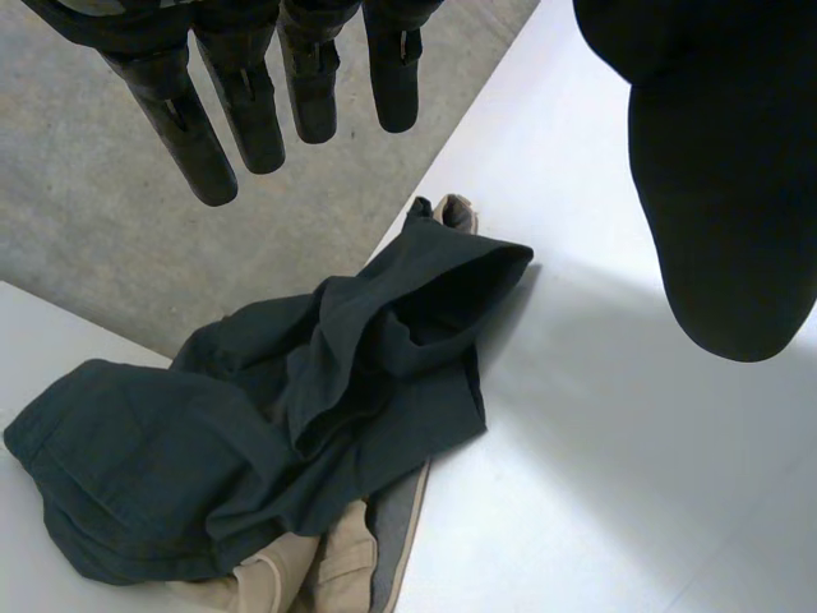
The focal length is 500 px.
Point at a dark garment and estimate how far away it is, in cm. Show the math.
Pixel: (299, 402)
Edges: (46, 525), (492, 307)
Span in the image = sqrt((492 - 46)^2 + (525 - 307)^2) = 496 px
Physical span: about 32.0 cm
Depth = focal length * physical span / span in the image = 500 * 32.0 / 496 = 32.3 cm
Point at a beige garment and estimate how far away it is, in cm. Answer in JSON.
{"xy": [299, 574], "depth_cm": 29.4}
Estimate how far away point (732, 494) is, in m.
0.153
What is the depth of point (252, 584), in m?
0.292
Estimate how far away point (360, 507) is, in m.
0.296
